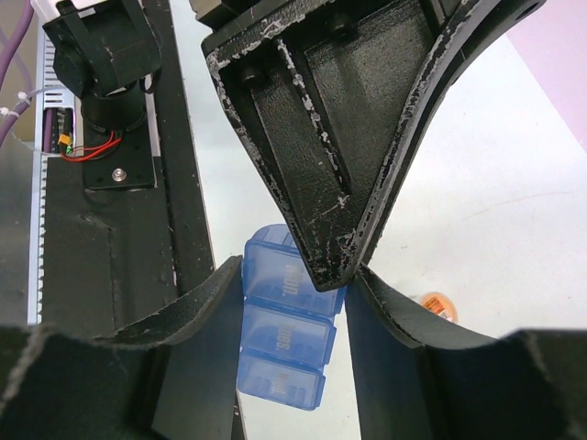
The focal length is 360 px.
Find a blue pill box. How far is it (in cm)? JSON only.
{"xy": [296, 387], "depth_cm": 14.5}
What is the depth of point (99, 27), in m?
0.303
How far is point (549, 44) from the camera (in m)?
0.693
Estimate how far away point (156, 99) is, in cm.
46.4
